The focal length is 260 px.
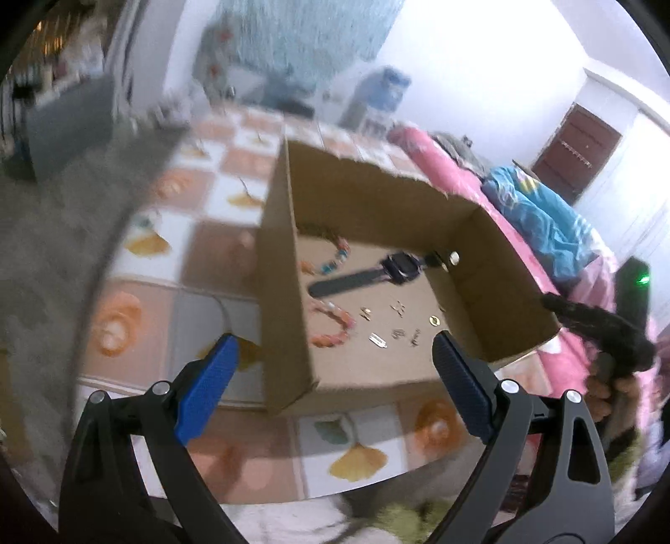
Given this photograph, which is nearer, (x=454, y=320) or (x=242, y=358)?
(x=242, y=358)

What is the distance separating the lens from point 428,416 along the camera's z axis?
21.3 centimetres

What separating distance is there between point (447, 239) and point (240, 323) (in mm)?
325

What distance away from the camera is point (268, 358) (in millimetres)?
171

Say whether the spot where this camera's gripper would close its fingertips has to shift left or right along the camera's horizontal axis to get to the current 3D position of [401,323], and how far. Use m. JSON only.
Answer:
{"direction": "right", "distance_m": 0.072}

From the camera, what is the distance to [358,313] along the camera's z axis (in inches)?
10.47

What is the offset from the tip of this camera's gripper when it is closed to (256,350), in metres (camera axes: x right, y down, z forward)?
(-0.066, 0.034, 0.066)

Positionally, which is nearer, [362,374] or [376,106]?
[362,374]

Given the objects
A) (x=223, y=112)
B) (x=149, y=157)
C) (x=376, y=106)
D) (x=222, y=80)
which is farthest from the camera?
(x=376, y=106)

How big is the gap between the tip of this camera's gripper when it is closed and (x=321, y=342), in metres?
0.104

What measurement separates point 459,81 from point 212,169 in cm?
238.3

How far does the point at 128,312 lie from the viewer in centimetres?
15.9

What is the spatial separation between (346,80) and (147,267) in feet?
7.063

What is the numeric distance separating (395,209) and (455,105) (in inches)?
91.04

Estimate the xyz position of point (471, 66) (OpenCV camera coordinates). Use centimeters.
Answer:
(119.2, -178.6, 153.1)

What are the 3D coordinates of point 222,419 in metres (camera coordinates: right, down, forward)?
(-0.083, 0.110, 0.148)

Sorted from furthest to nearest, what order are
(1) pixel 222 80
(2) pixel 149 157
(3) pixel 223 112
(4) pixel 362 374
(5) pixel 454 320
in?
(1) pixel 222 80 > (2) pixel 149 157 > (3) pixel 223 112 > (5) pixel 454 320 > (4) pixel 362 374

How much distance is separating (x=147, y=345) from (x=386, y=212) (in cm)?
29.3

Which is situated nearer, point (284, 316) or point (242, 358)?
point (284, 316)

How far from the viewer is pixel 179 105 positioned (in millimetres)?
1151

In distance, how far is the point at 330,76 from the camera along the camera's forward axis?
1.657m

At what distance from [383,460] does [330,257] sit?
0.726ft

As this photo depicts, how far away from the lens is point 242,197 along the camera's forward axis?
308 mm

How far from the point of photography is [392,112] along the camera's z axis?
1.782m

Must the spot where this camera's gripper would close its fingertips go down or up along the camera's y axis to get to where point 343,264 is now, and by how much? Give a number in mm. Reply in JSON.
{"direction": "up", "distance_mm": 38}

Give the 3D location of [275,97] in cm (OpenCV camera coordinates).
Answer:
(-50.6, -137.5, 172.4)

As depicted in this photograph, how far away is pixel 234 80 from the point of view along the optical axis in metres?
1.525
